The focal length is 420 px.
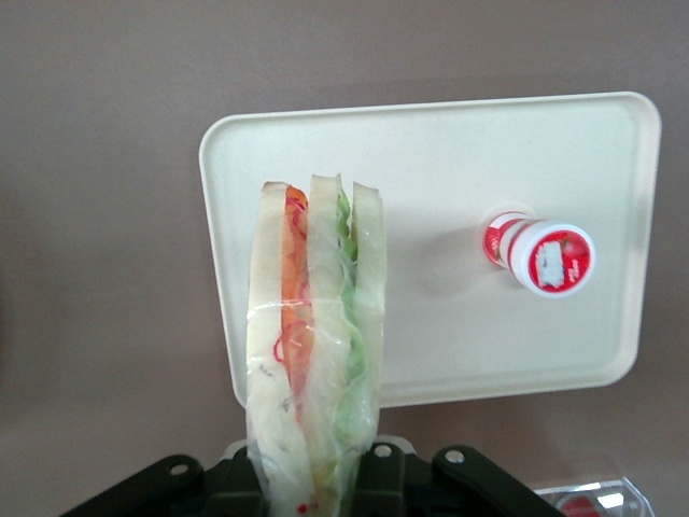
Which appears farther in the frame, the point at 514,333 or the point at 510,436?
the point at 510,436

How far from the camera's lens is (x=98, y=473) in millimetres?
402

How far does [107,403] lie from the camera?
1.262ft

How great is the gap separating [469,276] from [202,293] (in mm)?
239

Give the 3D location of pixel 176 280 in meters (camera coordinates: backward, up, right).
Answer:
(-0.362, -0.014, -0.149)

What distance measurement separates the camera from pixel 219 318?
1.223 ft

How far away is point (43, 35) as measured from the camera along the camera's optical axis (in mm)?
313

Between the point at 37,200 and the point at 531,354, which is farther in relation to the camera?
the point at 531,354

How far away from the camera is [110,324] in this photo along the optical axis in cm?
36.8

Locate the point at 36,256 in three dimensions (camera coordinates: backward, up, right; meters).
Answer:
(-0.350, 0.007, -0.263)

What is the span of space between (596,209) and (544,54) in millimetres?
142

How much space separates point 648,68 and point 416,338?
30.2 centimetres

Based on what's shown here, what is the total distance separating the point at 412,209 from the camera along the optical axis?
0.36 m

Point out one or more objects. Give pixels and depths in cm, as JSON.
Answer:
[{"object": "sandwich", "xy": [313, 346], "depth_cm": 12.6}, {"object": "tray", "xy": [453, 150], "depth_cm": 35.2}]

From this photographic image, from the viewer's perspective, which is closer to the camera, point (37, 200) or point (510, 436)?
point (37, 200)

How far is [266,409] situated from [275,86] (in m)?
0.28

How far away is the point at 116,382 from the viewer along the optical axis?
0.38 meters

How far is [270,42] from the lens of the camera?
323mm
